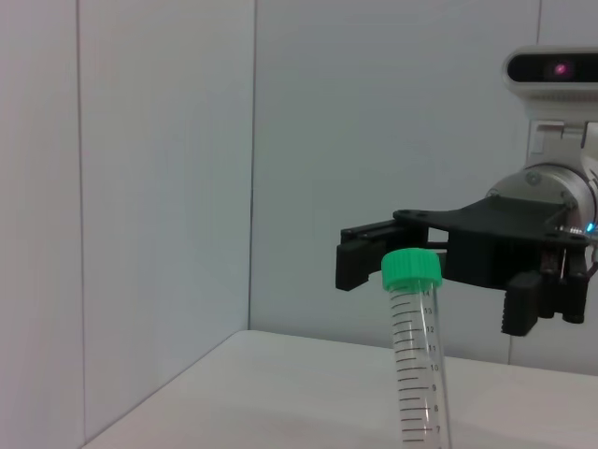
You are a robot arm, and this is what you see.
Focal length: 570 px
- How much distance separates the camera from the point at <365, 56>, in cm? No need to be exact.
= 78
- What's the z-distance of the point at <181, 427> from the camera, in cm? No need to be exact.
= 58
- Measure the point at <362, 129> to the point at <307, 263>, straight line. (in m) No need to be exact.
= 0.21
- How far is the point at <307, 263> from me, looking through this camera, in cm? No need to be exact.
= 85
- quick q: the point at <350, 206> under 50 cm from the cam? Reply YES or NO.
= NO
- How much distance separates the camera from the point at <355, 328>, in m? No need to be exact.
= 0.85
